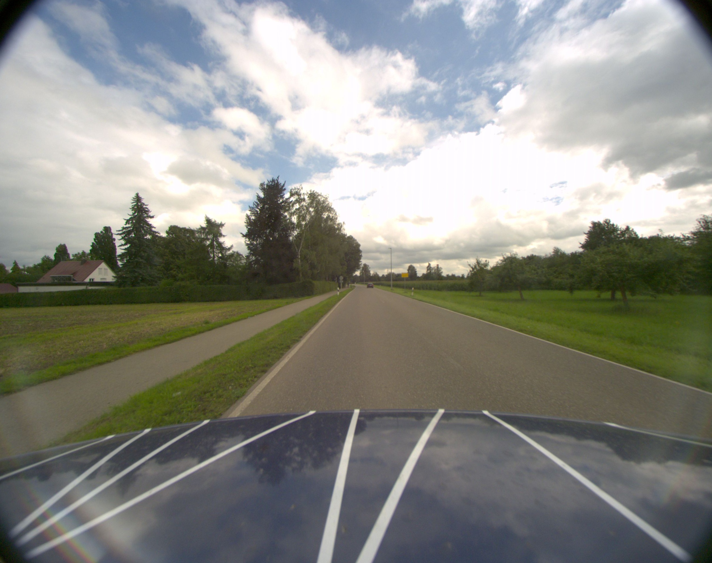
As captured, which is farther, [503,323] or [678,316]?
[678,316]

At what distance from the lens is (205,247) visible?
43047 mm

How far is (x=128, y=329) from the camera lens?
48.1 feet

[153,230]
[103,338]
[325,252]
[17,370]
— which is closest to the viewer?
[17,370]

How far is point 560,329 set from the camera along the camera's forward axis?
364 inches

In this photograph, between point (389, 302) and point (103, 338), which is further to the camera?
point (389, 302)

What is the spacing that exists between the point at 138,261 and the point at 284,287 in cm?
3754

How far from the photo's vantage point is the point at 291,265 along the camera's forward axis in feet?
133

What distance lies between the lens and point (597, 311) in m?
16.7

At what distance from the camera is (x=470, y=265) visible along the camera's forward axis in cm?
3437

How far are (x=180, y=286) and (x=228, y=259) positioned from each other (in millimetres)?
10928

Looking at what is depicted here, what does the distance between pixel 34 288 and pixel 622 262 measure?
289ft

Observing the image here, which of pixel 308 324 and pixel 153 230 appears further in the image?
pixel 153 230

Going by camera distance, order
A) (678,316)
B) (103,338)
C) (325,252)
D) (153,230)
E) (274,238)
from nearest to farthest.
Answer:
1. (103,338)
2. (678,316)
3. (274,238)
4. (325,252)
5. (153,230)

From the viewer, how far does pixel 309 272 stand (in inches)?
1679

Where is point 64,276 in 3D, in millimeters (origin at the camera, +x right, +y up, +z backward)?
(-59524, 1464, -50811)

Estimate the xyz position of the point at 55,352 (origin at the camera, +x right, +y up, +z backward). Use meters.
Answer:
(-11.46, -2.57, -9.51)

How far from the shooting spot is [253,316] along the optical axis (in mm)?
16380

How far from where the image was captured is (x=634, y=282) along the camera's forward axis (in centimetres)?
1531

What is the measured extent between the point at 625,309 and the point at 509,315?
9175 mm

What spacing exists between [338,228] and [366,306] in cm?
4281

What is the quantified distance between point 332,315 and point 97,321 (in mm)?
21148

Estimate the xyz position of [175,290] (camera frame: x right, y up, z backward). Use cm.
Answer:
(-3062, -97, -4215)
